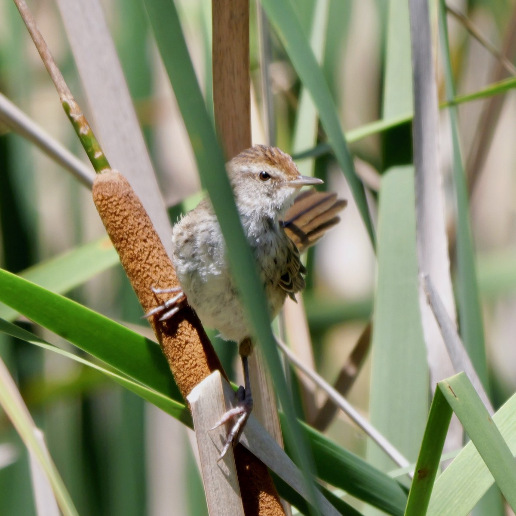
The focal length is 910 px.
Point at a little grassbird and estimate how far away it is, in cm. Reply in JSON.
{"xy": [270, 248], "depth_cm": 28.9}
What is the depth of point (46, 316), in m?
0.210
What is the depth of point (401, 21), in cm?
28.0
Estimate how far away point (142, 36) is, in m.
0.302
